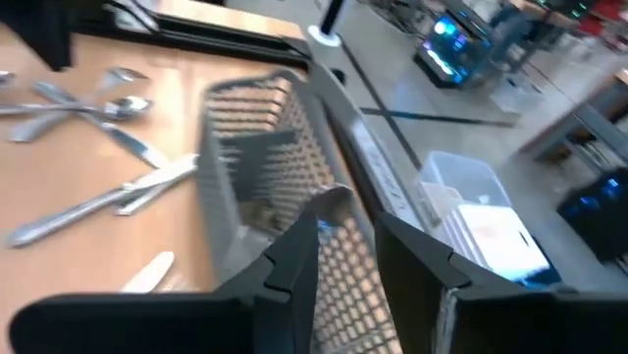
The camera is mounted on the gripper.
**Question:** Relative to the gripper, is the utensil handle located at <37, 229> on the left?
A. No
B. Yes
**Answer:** B

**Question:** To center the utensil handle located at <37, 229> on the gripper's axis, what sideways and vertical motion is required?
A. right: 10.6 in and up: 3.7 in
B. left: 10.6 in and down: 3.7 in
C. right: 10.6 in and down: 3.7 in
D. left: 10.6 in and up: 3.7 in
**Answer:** B

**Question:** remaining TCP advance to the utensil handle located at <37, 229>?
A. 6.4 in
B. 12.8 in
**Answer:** A

